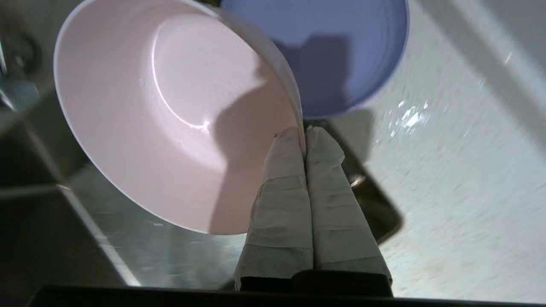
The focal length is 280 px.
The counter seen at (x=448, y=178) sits thirty-one centimetres from the camera.
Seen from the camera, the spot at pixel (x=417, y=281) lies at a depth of thirty-one centimetres.
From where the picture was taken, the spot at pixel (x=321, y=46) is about thirty-one centimetres away.
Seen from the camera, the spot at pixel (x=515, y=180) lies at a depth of thirty centimetres.
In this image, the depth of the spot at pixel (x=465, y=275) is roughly thirty centimetres.
